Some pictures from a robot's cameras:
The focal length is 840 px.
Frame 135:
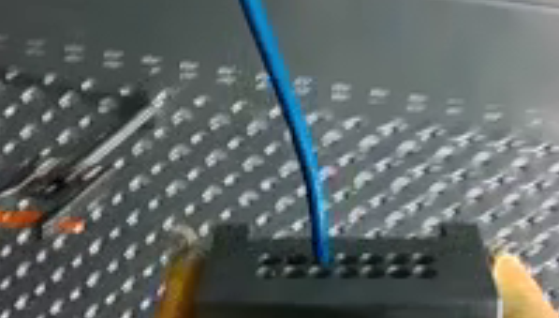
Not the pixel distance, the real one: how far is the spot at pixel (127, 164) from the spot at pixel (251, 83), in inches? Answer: 3.2
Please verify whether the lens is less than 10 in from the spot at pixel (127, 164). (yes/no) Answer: No.
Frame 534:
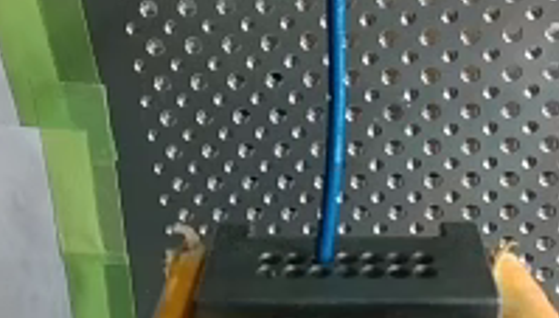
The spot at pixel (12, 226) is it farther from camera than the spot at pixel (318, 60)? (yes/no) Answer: Yes.
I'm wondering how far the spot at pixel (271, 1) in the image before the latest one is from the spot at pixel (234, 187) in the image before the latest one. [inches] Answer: 4.0
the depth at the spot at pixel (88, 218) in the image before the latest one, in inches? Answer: 18.6
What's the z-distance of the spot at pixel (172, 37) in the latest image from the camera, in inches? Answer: 17.2
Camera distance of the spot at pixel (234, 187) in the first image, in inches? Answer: 18.0
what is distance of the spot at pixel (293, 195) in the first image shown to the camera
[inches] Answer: 17.9
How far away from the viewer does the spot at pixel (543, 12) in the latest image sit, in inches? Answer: 15.7
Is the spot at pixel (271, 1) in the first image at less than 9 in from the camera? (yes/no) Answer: No.
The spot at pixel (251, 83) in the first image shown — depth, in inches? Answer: 17.3
